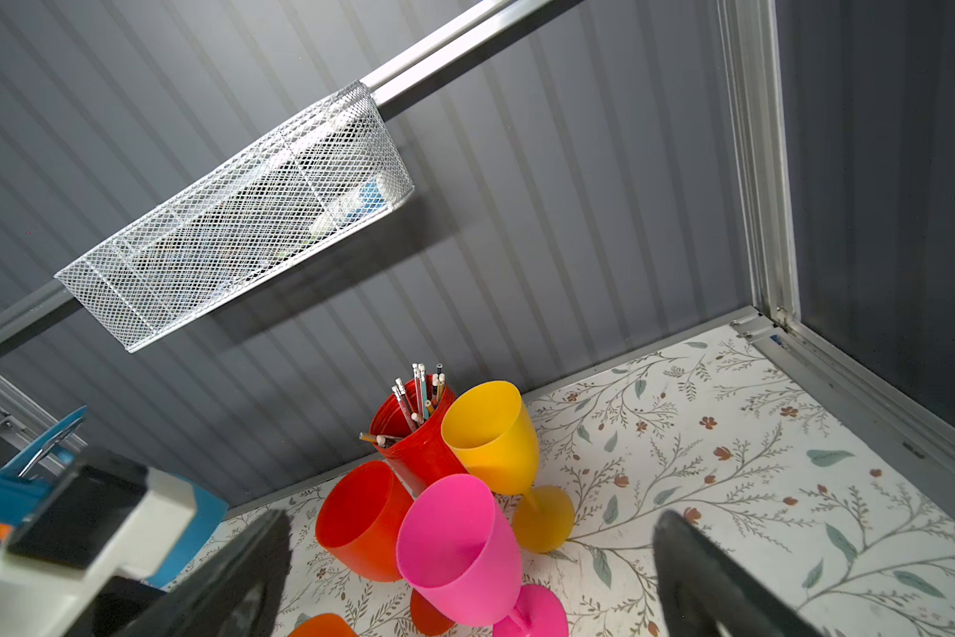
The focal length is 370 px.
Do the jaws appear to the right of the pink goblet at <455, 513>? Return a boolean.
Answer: True
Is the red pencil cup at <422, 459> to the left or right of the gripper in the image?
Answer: Left
